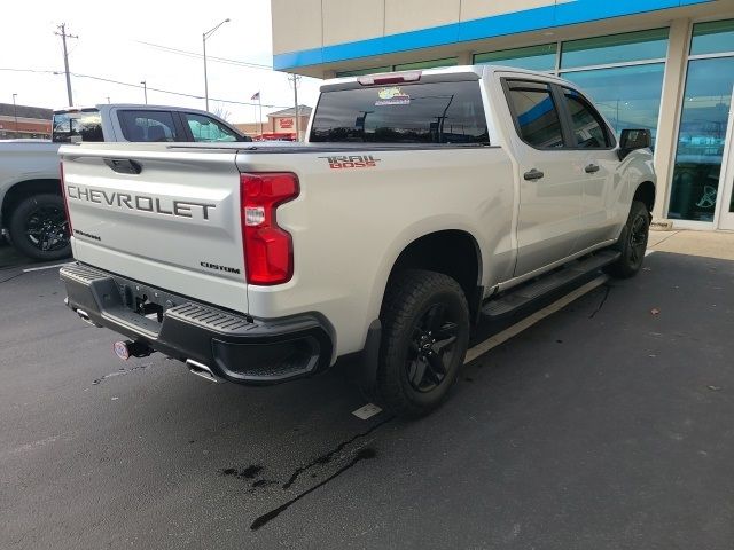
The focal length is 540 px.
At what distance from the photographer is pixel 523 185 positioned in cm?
368

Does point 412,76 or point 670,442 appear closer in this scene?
point 670,442

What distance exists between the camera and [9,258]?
782 cm

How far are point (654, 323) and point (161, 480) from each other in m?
4.22

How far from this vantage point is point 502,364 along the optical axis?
3998 millimetres

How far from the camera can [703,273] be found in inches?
262

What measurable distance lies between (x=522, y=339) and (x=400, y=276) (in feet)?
6.22

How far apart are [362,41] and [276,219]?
11913 mm

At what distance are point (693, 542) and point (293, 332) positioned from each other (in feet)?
6.13

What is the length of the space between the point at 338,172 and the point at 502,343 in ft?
8.39

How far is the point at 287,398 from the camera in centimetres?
352

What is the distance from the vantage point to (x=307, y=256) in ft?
7.67

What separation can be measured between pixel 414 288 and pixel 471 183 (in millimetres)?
748

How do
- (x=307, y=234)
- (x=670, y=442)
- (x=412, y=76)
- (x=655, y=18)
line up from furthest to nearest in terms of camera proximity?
(x=655, y=18)
(x=412, y=76)
(x=670, y=442)
(x=307, y=234)

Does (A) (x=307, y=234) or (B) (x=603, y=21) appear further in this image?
(B) (x=603, y=21)

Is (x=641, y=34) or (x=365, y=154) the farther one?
(x=641, y=34)

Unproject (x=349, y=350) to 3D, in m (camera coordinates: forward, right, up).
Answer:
(2.67, -0.09, -0.37)

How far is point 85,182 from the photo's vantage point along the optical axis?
3127 mm

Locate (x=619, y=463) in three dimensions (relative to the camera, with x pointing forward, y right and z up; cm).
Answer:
(278, 129, -97)

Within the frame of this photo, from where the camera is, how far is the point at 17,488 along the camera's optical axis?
2658mm

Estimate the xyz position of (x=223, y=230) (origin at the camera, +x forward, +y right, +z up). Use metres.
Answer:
(2.32, -0.61, 0.19)

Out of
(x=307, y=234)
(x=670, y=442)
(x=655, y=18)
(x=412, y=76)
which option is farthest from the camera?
(x=655, y=18)

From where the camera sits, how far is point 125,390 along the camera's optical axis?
12.1 feet
